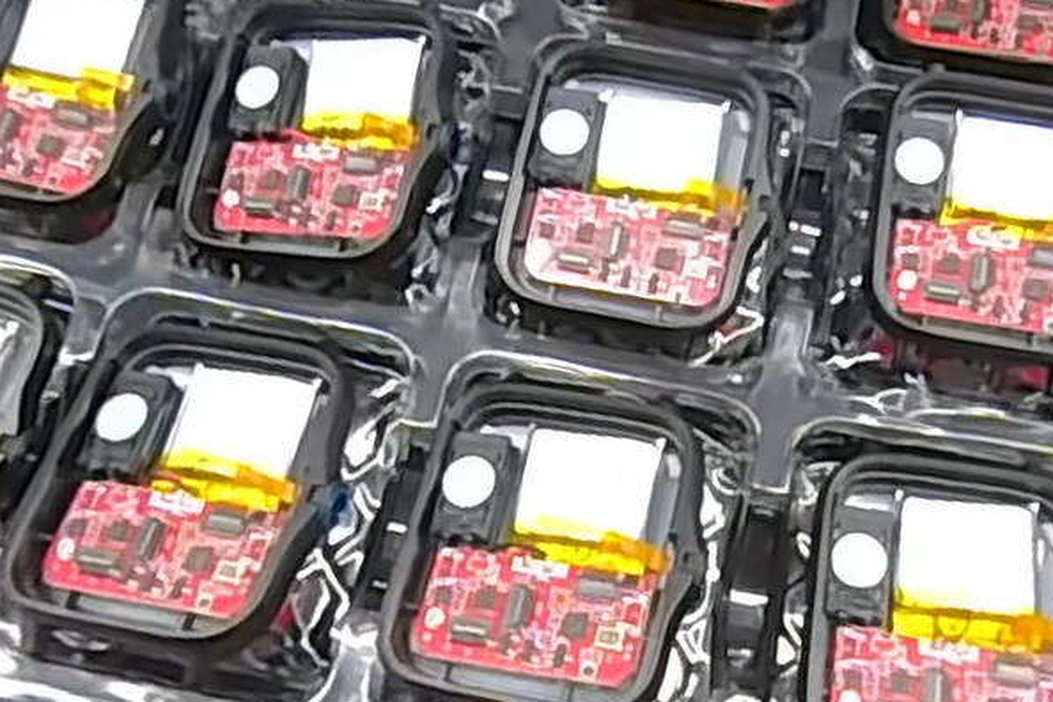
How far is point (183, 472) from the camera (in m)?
0.151
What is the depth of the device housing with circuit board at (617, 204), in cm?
17.5
